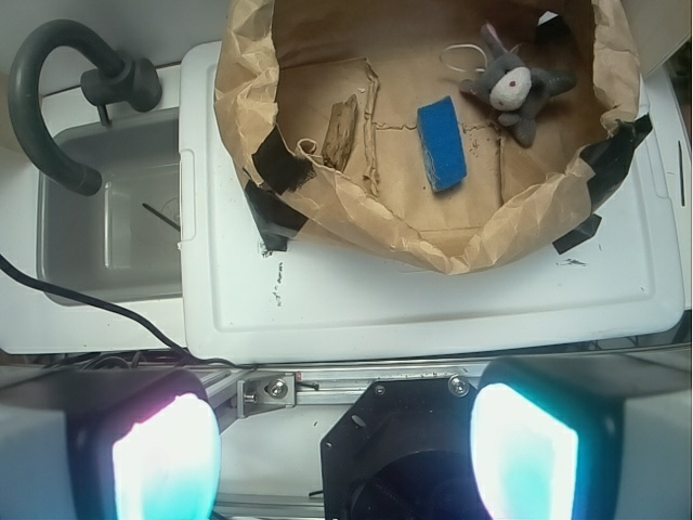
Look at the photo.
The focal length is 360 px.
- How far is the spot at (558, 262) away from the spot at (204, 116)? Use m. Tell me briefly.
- I'd say 0.325 meters.
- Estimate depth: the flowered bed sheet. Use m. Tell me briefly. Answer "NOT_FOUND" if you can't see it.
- NOT_FOUND
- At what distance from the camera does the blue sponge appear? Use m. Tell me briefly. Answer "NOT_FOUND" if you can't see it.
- The blue sponge sits about 0.271 meters away.
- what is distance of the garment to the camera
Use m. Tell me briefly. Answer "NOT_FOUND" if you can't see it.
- NOT_FOUND
